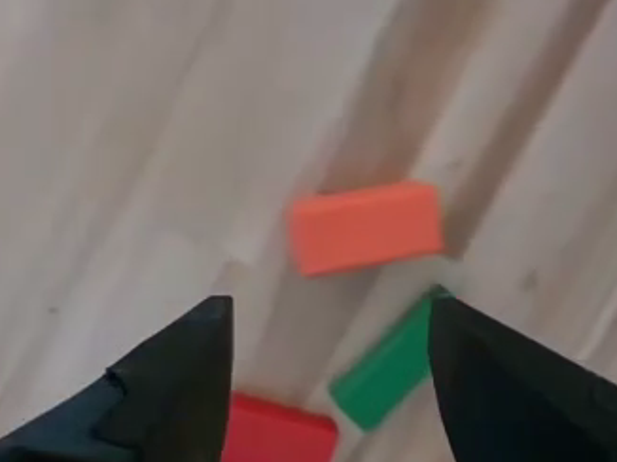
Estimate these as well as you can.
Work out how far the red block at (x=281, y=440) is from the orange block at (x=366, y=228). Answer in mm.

about 110 mm

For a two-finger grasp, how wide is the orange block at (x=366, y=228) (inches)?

about 1.3 in

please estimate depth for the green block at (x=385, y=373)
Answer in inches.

about 11.4 in

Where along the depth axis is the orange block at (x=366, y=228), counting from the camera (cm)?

about 26.2 cm

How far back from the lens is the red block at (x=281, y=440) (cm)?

about 28.9 cm

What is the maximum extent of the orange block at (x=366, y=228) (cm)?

about 6.7 cm

